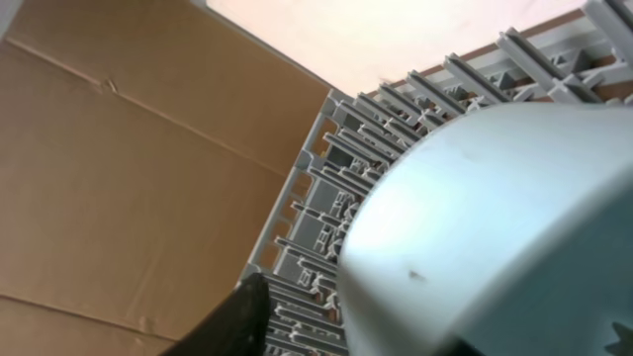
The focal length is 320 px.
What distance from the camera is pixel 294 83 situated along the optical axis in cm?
66.7

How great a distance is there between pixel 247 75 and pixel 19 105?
370 mm

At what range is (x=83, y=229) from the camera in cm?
54.6

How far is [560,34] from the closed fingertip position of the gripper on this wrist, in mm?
291

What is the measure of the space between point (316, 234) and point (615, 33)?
0.400 m

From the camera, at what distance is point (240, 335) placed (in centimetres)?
7.5

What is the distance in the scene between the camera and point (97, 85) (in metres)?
0.543

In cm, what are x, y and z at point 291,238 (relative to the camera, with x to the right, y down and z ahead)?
(-4.2, 9.2, 49.0)

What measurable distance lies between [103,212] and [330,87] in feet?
1.632

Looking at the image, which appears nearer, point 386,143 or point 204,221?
point 386,143

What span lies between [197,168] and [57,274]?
0.939ft

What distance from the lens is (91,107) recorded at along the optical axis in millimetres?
542

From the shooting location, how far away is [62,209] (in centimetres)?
53.4

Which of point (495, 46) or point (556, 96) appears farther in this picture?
point (495, 46)

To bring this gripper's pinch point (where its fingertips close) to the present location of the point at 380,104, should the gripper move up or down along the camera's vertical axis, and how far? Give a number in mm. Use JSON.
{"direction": "up", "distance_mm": 133}

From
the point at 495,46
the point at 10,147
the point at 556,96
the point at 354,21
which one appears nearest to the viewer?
the point at 556,96

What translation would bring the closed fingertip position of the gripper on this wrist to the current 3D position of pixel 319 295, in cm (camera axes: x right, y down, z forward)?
(0.2, 12.4, 33.9)

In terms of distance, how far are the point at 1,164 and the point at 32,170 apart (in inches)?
1.52

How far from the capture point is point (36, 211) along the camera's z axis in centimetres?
52.1

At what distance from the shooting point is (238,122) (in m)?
0.631

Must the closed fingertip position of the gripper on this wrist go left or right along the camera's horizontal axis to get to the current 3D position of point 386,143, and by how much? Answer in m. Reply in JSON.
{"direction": "right", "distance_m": 0.085}

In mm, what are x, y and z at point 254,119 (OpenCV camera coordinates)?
(-128, -119, 641)

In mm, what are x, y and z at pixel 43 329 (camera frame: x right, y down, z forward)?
(-462, 253, 532)

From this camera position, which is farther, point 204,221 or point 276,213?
point 204,221

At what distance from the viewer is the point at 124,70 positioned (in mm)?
557

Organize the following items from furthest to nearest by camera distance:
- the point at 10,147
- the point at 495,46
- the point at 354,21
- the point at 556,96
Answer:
1. the point at 10,147
2. the point at 354,21
3. the point at 495,46
4. the point at 556,96
